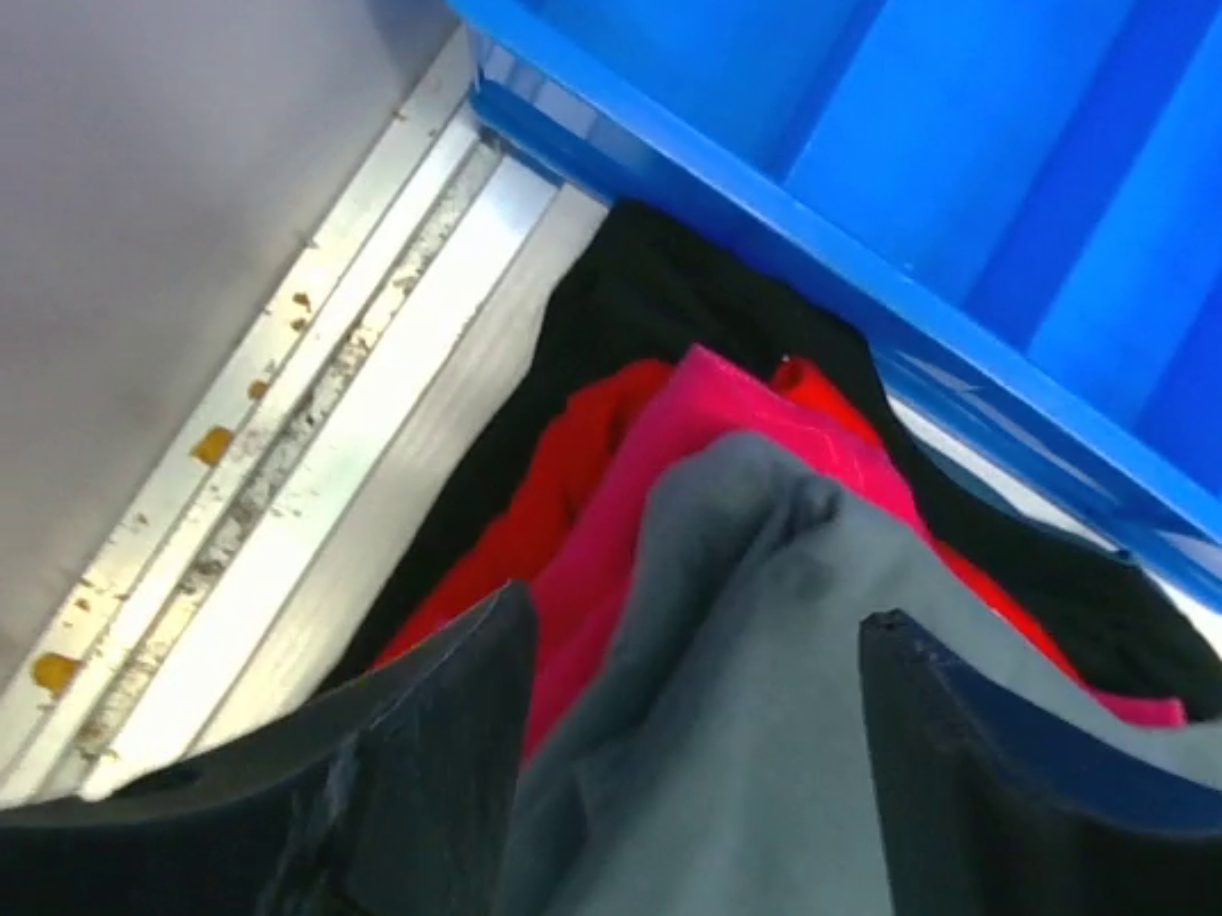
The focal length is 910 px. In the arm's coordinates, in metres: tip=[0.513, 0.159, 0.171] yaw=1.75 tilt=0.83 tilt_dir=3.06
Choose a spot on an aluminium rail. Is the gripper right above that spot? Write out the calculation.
Aluminium rail: at (300, 414)
Going straight down, the gripper lands at: (646, 589)
Offset right in the picture ≈ -0.083 m
Offset up in the picture ≈ 0.036 m
Picture right, in the arm's axes = (cos(yaw), sin(yaw)) = (cos(1.75), sin(1.75)) = (-0.178, 0.984)
Picture up, in the arm's axes = (-sin(yaw), cos(yaw)) = (-0.984, -0.178)
Move = offset right · picture right + offset up · picture up = -0.083 · (-0.178, 0.984) + 0.036 · (-0.984, -0.178) = (-0.021, -0.088) m
Target = tip + move = (0.513, 0.159) + (-0.021, -0.088) = (0.492, 0.071) m
Distance to move = √((-0.021)² + (-0.088)²) = 0.090 m
Lined up (within 0.02 m)? 0.090 ≥ 0.02, so no
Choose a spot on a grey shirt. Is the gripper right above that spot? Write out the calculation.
Grey shirt: at (732, 736)
Going straight down, the gripper lands at: (646, 589)
Offset right in the picture ≈ 0.012 m
Offset up in the picture ≈ -0.024 m
Picture right, in the arm's axes = (cos(yaw), sin(yaw)) = (cos(1.75), sin(1.75)) = (-0.178, 0.984)
Picture up, in the arm's axes = (-sin(yaw), cos(yaw)) = (-0.984, -0.178)
Move = offset right · picture right + offset up · picture up = 0.012 · (-0.178, 0.984) + (-0.024) · (-0.984, -0.178) = (0.021, 0.016) m
Target = tip + move = (0.513, 0.159) + (0.021, 0.016) = (0.534, 0.175) m
Distance to move = √(0.021² + 0.016²) = 0.026 m
Lined up (within 0.02 m)? 0.026 ≥ 0.02, so no
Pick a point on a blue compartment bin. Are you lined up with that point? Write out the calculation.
Blue compartment bin: at (1028, 186)
Going straight down, the gripper lands at: (646, 589)
Offset right in the picture ≈ 0.155 m
Offset up in the picture ≈ 0.113 m
Picture right, in the arm's axes = (cos(yaw), sin(yaw)) = (cos(1.75), sin(1.75)) = (-0.178, 0.984)
Picture up, in the arm's axes = (-sin(yaw), cos(yaw)) = (-0.984, -0.178)
Move = offset right · picture right + offset up · picture up = 0.155 · (-0.178, 0.984) + 0.113 · (-0.984, -0.178) = (-0.139, 0.132) m
Target = tip + move = (0.513, 0.159) + (-0.139, 0.132) = (0.374, 0.291) m
Distance to move = √((-0.139)² + 0.132²) = 0.192 m
Lined up (within 0.02 m)? 0.192 ≥ 0.02, so no
